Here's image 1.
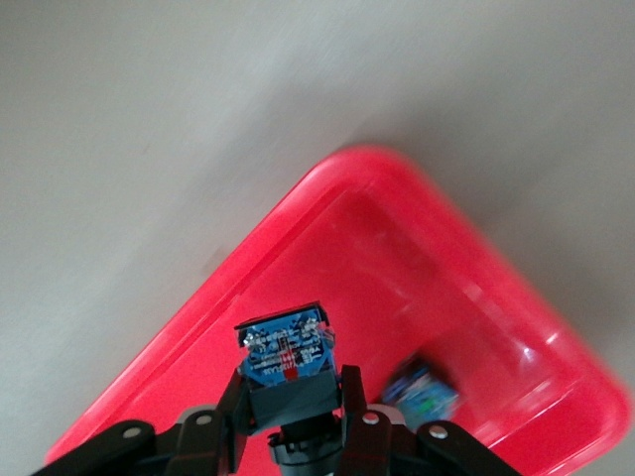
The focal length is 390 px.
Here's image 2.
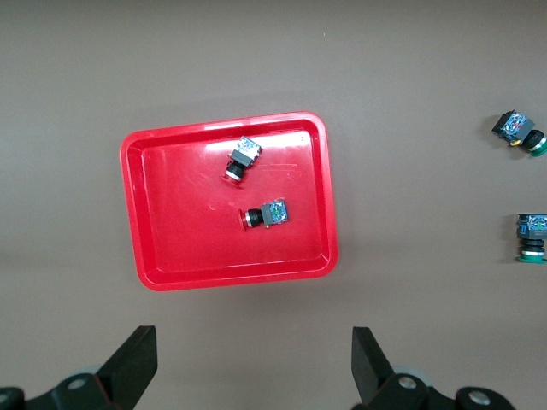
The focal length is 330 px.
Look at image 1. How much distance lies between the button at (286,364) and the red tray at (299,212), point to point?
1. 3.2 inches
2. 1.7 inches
1
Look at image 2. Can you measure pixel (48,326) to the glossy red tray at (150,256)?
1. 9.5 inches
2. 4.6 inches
1
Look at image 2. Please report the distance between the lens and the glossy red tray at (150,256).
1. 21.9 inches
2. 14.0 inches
1
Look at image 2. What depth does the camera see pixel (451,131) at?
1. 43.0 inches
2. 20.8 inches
2
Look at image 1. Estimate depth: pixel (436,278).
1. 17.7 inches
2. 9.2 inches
2
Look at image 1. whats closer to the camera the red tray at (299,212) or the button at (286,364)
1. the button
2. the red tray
1
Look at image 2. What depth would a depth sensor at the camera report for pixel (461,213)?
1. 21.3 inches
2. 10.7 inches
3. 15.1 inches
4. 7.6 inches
1
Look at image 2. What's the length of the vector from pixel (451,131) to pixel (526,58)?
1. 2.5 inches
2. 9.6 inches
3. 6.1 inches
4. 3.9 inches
3
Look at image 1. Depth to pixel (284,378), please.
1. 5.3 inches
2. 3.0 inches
1
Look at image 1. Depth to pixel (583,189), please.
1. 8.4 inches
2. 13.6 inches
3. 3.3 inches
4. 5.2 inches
1
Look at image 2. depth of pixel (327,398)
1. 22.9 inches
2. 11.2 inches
1
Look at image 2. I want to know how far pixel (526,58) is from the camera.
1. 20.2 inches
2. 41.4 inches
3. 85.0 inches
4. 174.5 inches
1
